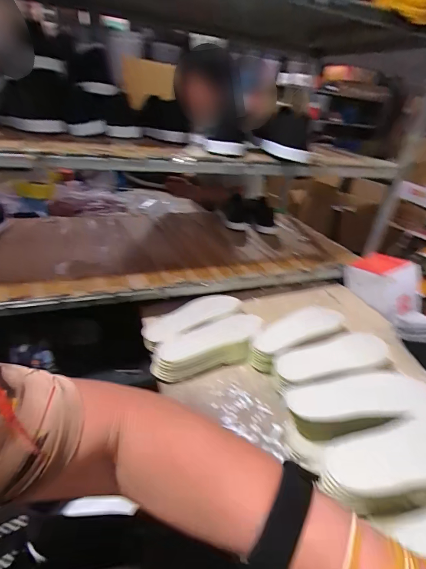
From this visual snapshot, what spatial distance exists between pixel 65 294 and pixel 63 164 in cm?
27.1

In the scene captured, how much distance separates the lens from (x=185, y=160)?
0.61 metres

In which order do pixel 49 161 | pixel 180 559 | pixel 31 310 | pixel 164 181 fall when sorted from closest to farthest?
pixel 180 559, pixel 49 161, pixel 31 310, pixel 164 181

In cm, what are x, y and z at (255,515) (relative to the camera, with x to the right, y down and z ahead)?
(2.6, 14.1, 19.4)

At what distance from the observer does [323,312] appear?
2.392ft

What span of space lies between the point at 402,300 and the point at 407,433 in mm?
484

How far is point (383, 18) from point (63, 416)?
2.806 feet

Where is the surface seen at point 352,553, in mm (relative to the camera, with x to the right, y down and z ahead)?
(78, 149, 177)

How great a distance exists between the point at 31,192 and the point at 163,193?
0.59 m

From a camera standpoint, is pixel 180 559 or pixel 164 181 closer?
pixel 180 559

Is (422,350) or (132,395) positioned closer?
(132,395)

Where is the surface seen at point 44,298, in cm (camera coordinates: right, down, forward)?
(-35.1, 2.9, 66.2)

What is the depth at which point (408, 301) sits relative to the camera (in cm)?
86.0

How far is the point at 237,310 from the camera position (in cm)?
75.9

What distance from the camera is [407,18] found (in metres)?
0.60

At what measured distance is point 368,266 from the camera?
3.081 feet

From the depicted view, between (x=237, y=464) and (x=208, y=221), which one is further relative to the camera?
(x=208, y=221)

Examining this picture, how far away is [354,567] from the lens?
173 mm

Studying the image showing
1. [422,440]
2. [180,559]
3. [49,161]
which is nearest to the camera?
[180,559]

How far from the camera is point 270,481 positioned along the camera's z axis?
20.2 cm

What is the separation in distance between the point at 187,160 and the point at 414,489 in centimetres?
61.3

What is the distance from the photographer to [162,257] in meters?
0.91

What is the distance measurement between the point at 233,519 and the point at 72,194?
46.45 inches
